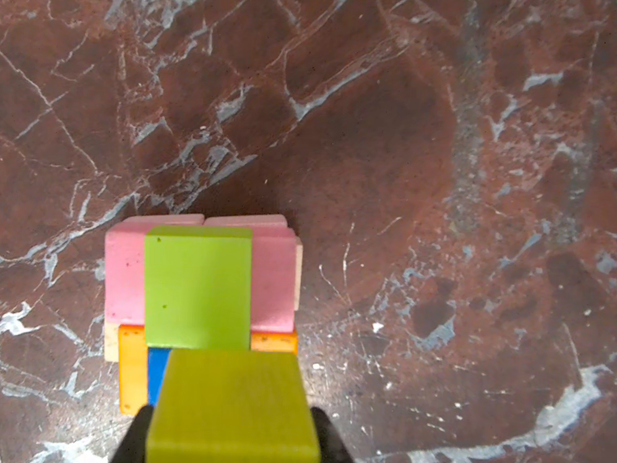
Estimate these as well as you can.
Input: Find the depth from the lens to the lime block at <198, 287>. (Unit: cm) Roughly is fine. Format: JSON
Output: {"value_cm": 11}
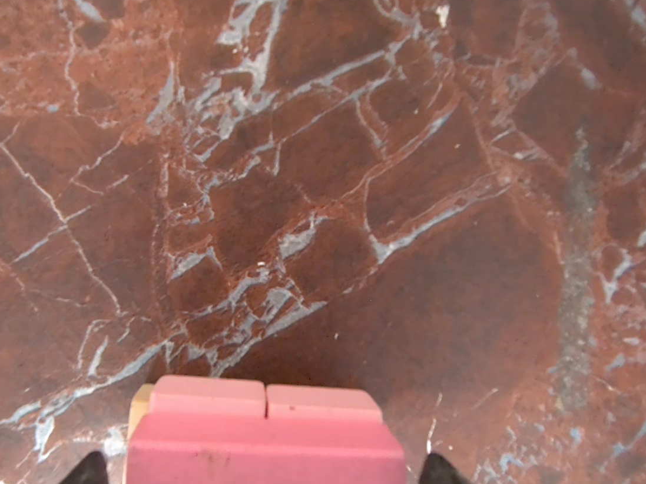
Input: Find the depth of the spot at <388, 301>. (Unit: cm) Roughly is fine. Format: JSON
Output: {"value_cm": 14}
